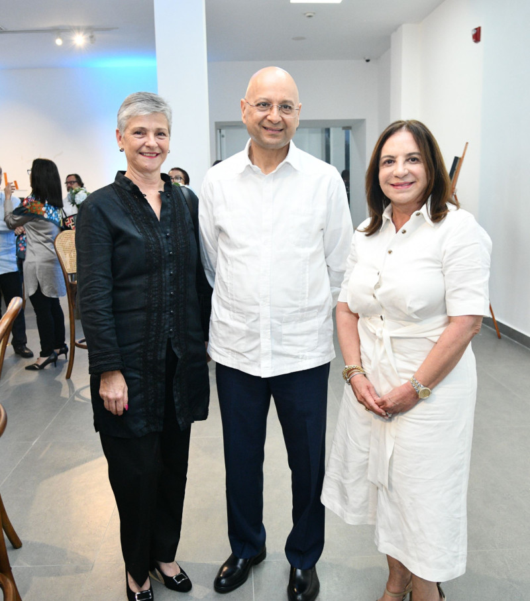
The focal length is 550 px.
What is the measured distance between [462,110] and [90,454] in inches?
215

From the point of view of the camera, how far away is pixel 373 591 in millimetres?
1928

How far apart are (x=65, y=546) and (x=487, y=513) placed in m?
1.76

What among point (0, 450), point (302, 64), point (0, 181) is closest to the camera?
point (0, 450)

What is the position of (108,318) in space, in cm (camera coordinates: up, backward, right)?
(-5, -160, -45)

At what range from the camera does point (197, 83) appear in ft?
18.2

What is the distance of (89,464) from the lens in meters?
2.92

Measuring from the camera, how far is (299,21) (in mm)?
7551

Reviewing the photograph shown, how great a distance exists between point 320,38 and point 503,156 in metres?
4.37

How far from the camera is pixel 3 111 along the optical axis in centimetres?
970

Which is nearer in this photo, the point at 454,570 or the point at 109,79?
the point at 454,570

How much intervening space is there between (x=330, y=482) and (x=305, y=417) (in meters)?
0.22

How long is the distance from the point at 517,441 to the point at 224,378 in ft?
6.53

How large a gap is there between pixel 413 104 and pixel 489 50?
267 cm

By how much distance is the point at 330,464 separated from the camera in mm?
1758

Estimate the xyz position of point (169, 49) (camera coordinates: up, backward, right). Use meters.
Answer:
(2.50, -5.50, -0.95)

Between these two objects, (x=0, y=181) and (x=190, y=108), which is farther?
(x=190, y=108)

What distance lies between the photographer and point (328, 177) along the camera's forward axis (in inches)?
70.0

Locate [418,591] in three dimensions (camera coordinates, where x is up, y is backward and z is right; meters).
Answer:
(-0.84, -1.59, 0.44)

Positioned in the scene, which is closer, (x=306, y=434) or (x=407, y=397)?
(x=407, y=397)

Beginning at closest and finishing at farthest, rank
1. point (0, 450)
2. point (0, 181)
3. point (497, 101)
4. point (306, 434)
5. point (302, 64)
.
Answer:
point (306, 434)
point (0, 450)
point (0, 181)
point (497, 101)
point (302, 64)

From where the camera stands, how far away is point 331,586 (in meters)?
1.96

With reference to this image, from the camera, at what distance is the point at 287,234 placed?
1726 mm
